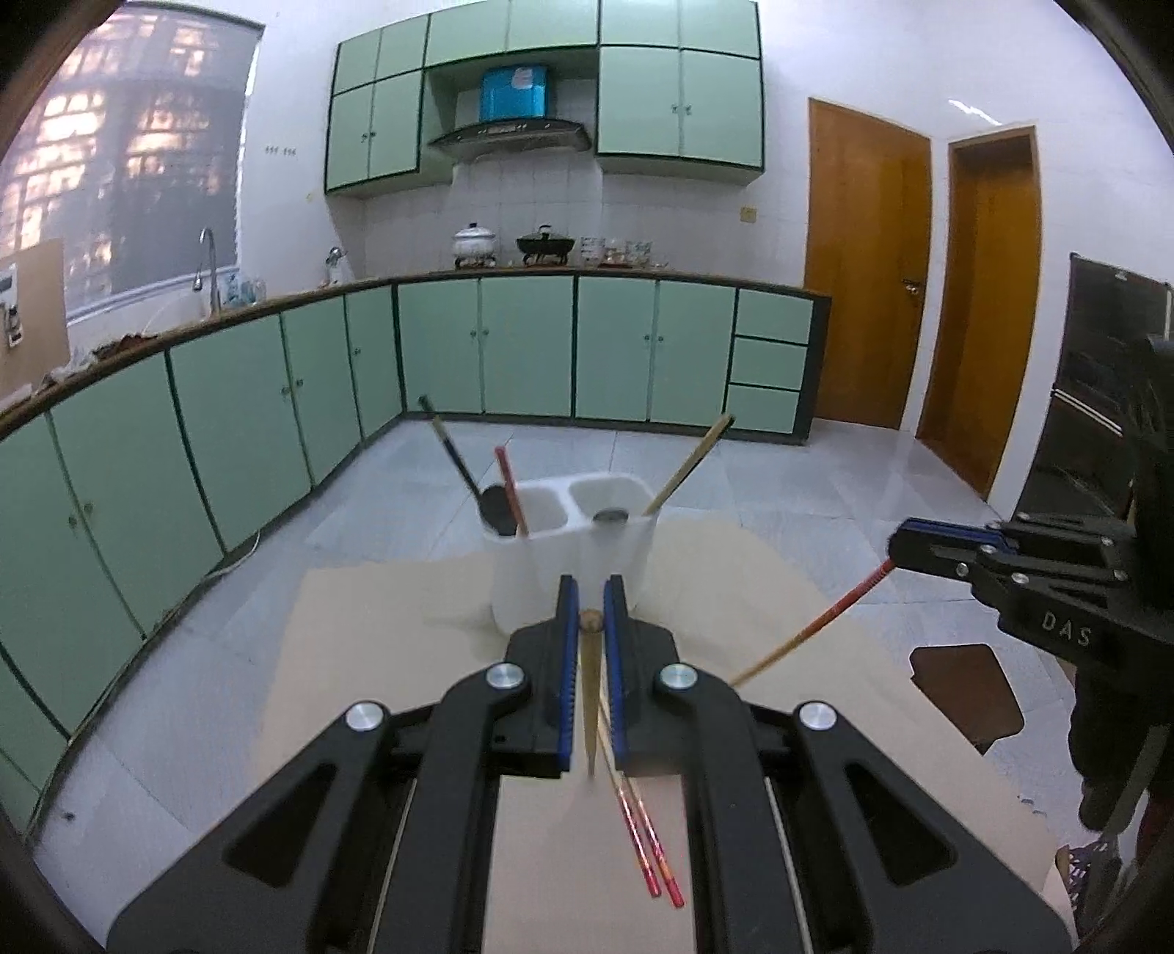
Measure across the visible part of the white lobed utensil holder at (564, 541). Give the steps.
Physical size ≈ 13.3 cm
Opposite edges: (494, 560), (652, 540)
Size in the image = √((652 − 494)² + (560 − 540)²) = 159 px
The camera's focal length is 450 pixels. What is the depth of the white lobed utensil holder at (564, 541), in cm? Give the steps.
Depth = focal length × physical size ÷ size in the image = 450 × 13.3 ÷ 159 = 37.6 cm
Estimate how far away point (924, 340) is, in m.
2.202
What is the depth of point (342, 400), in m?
1.701
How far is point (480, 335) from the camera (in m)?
2.080
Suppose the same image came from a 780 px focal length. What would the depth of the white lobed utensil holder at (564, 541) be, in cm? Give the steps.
Depth = focal length × physical size ÷ size in the image = 780 × 13.3 ÷ 159 = 65.2 cm
